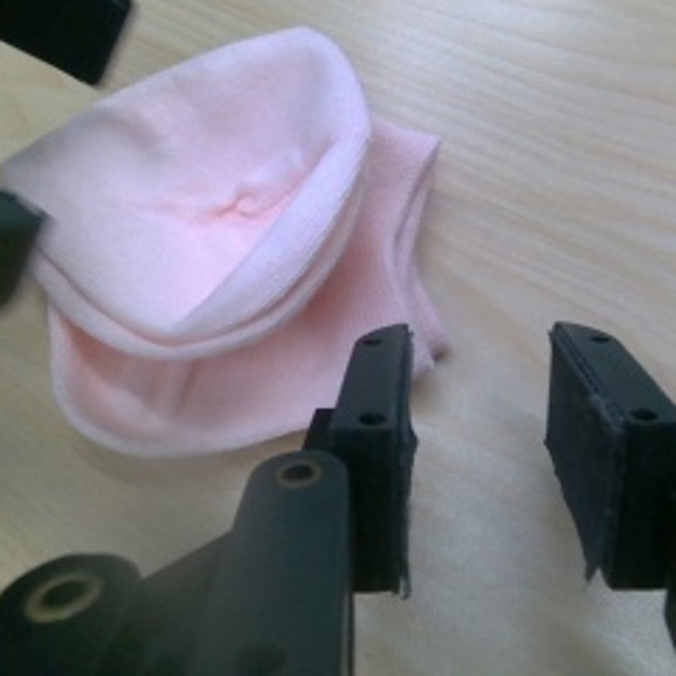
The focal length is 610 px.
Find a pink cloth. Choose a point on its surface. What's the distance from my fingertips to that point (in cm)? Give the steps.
Where the fingertips would meet: pixel (475, 373), depth ≈ 11.2 cm
Pink cloth: pixel (232, 192), depth ≈ 14.1 cm
Ahead = object depth - fingertip depth = 14.1 - 11.2 = 2.9 cm
Right of the fingertips ≈ -5.4 cm
Down from the fingertips ≈ -4.0 cm
Straight-line distance = sqrt(ahead^2 + right^2 + down^2) = sqrt(2.9^2 + (-5.4)^2 + (-4.0)^2) = 7.3 cm
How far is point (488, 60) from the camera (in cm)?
19.0
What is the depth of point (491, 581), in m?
0.107
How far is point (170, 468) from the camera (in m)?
0.120
